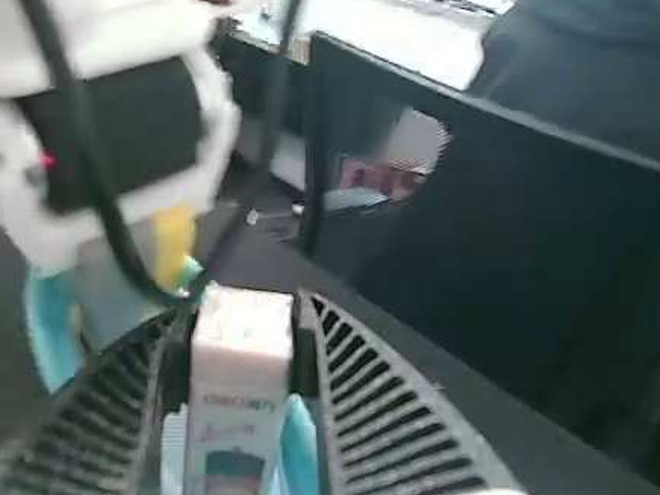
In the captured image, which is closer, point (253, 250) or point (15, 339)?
point (15, 339)

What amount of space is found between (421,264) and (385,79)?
212 millimetres

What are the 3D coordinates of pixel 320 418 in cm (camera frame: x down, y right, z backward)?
(2.4, -0.1, -10.0)

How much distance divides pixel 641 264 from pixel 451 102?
0.235 m

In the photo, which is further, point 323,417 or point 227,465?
point 227,465

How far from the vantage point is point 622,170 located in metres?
0.609

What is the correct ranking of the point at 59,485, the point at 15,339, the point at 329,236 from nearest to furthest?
the point at 59,485 → the point at 15,339 → the point at 329,236

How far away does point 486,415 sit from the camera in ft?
1.489

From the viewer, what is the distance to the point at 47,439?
0.283 feet

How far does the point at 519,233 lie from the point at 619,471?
0.294 meters

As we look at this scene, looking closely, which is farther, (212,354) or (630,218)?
(630,218)

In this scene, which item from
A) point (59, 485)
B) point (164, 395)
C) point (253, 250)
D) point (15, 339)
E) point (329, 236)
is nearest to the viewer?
point (59, 485)

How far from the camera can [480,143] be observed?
2.273 feet

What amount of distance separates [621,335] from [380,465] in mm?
654

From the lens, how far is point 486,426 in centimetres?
44.5

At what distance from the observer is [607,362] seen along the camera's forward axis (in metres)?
0.694

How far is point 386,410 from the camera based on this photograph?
0.096 meters

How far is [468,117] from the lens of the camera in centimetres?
69.1

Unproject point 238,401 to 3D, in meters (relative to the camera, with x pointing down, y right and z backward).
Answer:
(0.028, -0.017, -0.127)

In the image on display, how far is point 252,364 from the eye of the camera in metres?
0.121

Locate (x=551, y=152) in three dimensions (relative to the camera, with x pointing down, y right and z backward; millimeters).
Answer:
(-90, 209, -649)
